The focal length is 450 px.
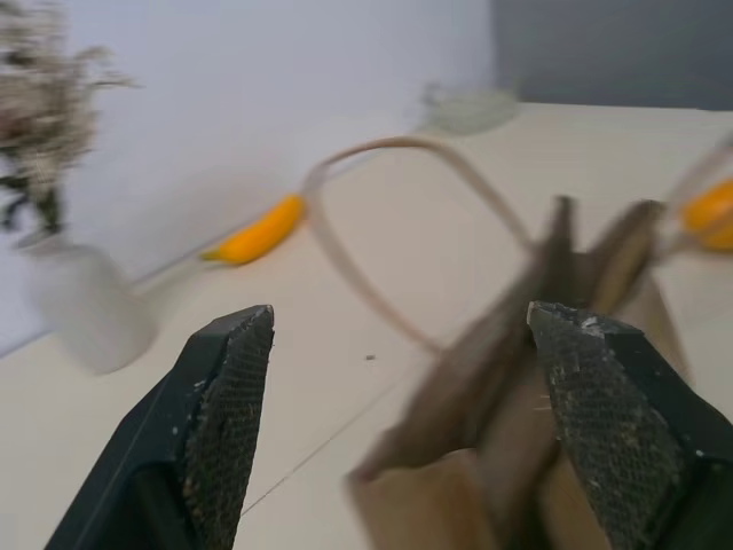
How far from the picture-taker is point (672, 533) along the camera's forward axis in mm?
61

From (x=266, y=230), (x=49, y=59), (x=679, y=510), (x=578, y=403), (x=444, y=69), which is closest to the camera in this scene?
(x=679, y=510)

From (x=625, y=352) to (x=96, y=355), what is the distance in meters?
0.477

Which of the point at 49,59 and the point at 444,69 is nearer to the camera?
the point at 49,59

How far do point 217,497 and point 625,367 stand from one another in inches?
2.58

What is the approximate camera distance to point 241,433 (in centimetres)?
7.9

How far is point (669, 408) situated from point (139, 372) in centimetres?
46.4

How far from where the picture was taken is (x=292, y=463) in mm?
307

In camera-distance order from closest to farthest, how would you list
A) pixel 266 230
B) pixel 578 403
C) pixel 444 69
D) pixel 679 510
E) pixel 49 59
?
1. pixel 679 510
2. pixel 578 403
3. pixel 49 59
4. pixel 266 230
5. pixel 444 69

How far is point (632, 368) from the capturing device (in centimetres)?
6.9

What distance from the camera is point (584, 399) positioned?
0.261ft

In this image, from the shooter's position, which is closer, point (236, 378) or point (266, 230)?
point (236, 378)

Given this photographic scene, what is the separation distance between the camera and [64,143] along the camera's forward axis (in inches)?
14.35

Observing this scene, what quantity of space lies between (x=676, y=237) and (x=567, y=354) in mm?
379

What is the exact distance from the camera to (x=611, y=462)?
7.2 cm

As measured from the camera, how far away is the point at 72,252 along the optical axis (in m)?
0.408

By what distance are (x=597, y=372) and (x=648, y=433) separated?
0.55 inches

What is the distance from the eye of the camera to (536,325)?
0.098 m

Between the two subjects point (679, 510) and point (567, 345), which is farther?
point (567, 345)

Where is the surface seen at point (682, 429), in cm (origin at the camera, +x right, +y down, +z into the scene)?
(4.2, 2.0, 5.9)

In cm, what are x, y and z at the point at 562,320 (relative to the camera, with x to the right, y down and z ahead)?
(3.8, 0.8, 8.7)

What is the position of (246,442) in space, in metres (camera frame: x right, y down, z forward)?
(-0.022, 0.030, 0.082)

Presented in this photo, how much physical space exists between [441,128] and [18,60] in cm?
57.0
